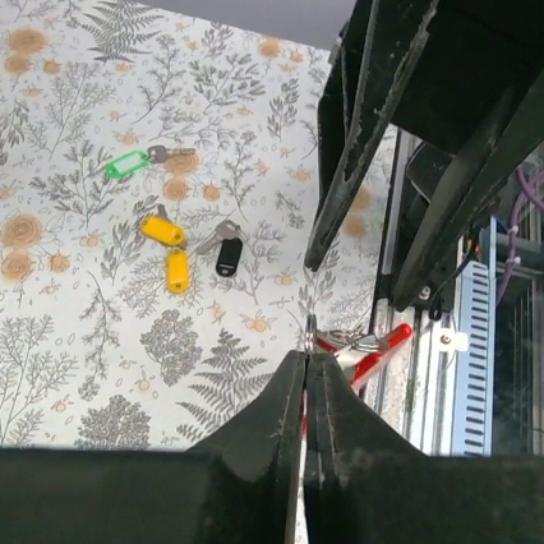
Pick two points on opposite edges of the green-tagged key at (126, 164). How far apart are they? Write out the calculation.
True span ≈ 4.9 cm
Opposite edges: (106, 173), (148, 155)
Span in the image = √((148 - 106)² + (173 - 155)²) = 46 px
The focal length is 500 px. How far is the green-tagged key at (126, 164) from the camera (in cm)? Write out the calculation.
Distance from the camera = focal length × true span / span in the image = 500 × 4.9 / 46 = 53.3 cm
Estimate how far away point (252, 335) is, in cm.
48.9
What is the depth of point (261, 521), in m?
0.05
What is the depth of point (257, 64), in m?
0.65
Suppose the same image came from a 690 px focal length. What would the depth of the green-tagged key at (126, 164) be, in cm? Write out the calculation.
Distance from the camera = focal length × true span / span in the image = 690 × 4.9 / 46 = 73.5 cm
